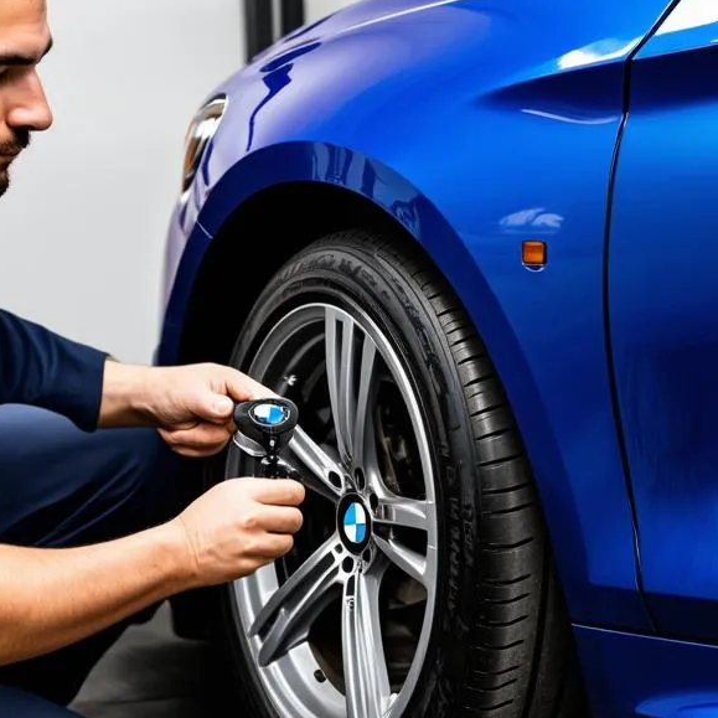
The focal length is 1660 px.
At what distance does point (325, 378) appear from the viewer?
2162 mm

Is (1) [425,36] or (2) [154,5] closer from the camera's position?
(1) [425,36]

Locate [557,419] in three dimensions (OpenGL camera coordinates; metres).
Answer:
(0.20, -0.06, -1.70)

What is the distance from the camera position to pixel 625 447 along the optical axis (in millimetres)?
1648

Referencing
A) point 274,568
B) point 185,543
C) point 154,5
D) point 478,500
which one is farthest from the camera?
point 154,5

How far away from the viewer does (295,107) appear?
80.9 inches

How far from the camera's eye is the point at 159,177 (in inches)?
196

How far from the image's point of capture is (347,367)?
1.95m

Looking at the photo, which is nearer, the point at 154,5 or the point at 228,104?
the point at 228,104

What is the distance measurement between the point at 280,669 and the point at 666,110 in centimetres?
89

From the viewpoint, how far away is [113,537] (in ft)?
6.88

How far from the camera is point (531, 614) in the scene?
1768 mm

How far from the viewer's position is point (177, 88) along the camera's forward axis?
5.01m

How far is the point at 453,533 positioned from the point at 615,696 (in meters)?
0.24

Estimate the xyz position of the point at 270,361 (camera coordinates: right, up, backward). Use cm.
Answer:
(-11, 0, -211)

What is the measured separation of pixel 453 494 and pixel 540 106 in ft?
1.38

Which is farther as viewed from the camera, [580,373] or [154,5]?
[154,5]

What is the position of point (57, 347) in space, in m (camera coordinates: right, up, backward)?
(-0.36, 0.01, -1.99)

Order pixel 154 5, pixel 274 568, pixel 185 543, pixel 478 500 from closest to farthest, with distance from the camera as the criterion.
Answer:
pixel 185 543 < pixel 478 500 < pixel 274 568 < pixel 154 5

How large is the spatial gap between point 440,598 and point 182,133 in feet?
11.2

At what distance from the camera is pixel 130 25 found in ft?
16.1

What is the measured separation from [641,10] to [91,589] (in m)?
0.78

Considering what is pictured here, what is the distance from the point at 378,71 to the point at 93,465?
60cm
